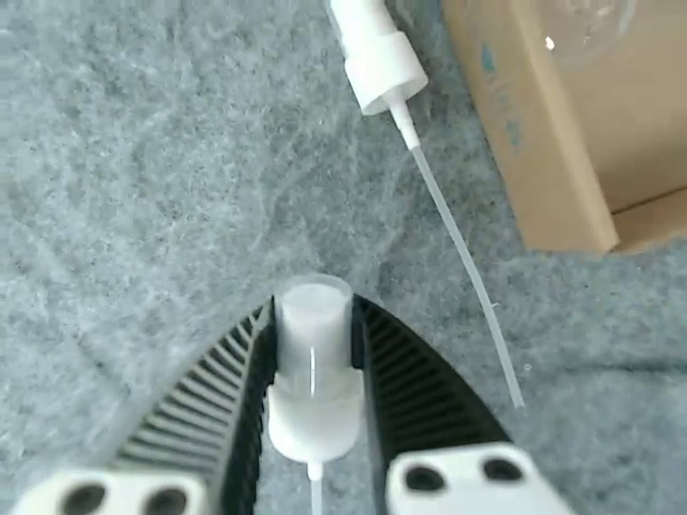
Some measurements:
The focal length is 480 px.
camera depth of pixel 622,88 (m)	0.159
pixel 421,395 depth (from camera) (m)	0.097
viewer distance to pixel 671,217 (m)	0.137
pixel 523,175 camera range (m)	0.142
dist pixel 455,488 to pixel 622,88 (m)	0.146
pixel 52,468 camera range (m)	0.174
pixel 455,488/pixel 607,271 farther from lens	pixel 607,271
